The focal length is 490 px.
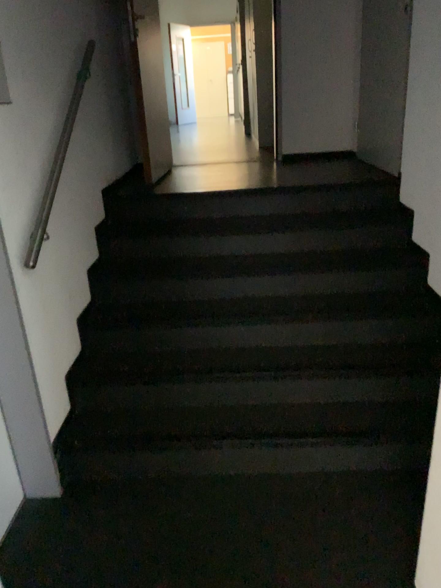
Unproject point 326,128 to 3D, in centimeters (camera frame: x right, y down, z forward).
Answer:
(89, -133, 411)

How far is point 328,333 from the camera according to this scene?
8.32ft

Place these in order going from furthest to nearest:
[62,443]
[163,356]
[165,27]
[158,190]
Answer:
[165,27] > [158,190] > [163,356] > [62,443]

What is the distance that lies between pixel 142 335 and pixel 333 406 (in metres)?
1.02

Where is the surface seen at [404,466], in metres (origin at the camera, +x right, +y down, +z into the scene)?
(0.79, 0.76, 2.10)

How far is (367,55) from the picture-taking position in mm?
3428

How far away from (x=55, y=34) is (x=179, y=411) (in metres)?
1.87

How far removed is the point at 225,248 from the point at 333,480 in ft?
4.56

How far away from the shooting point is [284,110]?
4070 millimetres

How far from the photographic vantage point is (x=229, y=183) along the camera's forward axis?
11.2ft

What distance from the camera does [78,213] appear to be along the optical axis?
8.61 feet

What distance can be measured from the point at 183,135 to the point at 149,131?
60cm

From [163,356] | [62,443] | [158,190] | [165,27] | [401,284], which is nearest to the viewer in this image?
[62,443]

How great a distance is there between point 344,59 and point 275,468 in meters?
3.23

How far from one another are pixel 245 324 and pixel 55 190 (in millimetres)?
1143

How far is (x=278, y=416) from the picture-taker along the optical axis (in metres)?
2.24

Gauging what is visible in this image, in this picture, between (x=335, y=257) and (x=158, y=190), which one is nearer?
(x=335, y=257)

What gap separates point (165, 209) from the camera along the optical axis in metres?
3.13

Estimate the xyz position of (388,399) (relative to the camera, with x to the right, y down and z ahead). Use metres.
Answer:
(0.78, 0.52, 2.29)

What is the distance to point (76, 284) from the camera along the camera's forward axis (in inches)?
100.0

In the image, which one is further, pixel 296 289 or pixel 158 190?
pixel 158 190

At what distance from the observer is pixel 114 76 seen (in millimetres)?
3590

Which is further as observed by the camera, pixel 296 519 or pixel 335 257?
pixel 335 257
